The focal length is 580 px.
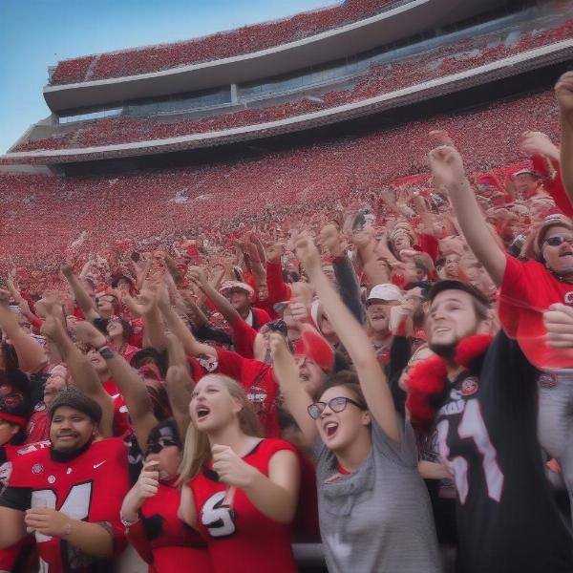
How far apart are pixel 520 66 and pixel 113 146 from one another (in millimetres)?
16387

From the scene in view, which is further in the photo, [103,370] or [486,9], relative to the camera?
[486,9]

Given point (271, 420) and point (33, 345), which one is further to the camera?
point (33, 345)

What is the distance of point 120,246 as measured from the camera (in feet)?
54.4

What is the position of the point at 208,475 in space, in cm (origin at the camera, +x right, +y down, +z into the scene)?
(-29, 70, 213)

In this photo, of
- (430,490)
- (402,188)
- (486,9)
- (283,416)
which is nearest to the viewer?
(430,490)

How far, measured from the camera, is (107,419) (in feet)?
9.39

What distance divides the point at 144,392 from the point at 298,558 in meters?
0.98

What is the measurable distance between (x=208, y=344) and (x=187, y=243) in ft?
27.1

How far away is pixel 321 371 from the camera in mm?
2465

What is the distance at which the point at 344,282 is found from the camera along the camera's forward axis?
2.72 m

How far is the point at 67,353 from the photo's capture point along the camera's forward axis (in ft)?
9.41

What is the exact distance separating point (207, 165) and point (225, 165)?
93cm

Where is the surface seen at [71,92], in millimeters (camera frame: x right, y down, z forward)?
(-10476, -9454, 28016)

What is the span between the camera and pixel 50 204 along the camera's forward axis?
23.5 m

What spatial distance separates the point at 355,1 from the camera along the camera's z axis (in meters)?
25.9

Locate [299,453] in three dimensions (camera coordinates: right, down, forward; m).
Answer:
(0.05, 0.63, 2.17)

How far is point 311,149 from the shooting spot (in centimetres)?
2223

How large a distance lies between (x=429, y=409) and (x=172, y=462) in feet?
3.44

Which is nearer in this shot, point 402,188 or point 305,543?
point 305,543

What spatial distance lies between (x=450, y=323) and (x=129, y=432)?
163 centimetres

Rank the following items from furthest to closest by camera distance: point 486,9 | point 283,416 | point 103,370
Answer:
1. point 486,9
2. point 103,370
3. point 283,416

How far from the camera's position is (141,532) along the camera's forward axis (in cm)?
215
